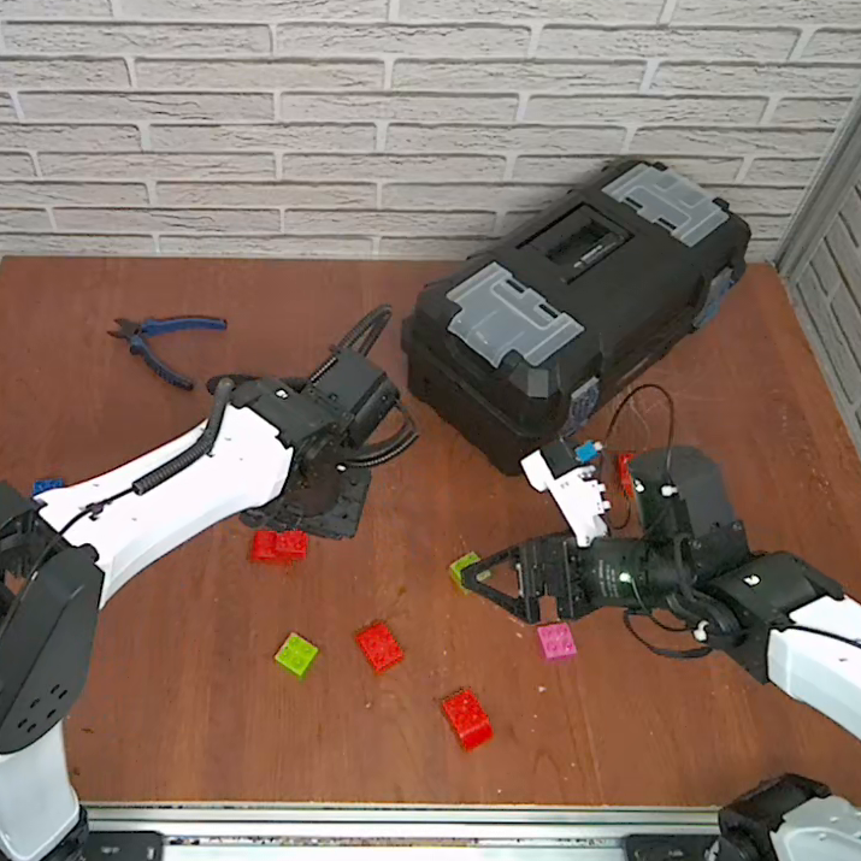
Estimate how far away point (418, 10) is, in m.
0.99
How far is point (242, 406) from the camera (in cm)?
62.8
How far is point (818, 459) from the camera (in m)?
1.03
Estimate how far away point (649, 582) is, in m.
0.68
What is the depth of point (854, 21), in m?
0.99
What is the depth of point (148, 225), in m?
1.23
